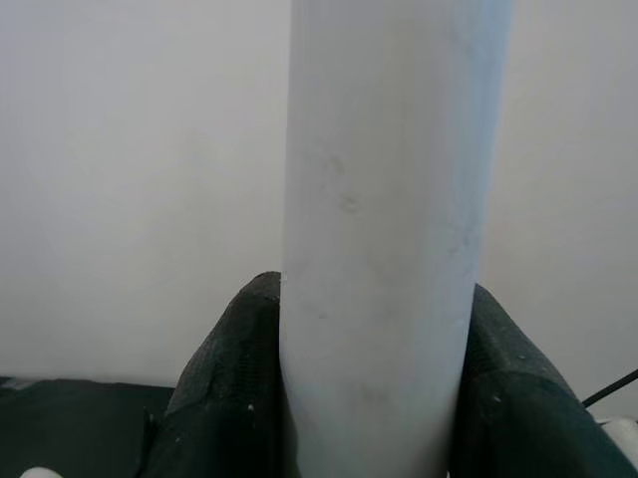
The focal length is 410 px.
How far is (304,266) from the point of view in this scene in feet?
0.20

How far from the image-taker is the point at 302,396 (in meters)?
0.06

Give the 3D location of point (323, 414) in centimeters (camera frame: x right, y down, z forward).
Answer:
(0.0, 2.7, 6.1)

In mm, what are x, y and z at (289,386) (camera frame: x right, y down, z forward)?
(-5, 24, 65)

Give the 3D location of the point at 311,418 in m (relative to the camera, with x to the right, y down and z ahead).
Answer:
(-0.002, 0.028, 0.063)

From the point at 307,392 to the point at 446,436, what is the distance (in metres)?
0.02

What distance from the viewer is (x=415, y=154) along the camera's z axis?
5.6 cm

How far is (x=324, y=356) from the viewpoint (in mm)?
60

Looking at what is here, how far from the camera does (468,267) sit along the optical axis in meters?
0.06

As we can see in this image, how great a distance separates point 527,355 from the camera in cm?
6.3

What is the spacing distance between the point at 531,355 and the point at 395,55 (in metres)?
0.05

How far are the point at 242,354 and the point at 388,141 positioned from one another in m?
0.04

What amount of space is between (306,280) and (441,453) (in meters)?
0.04

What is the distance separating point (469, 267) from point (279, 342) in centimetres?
3.3

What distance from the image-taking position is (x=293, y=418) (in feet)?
0.21

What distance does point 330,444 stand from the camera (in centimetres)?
6.1

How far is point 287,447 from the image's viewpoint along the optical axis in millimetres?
66
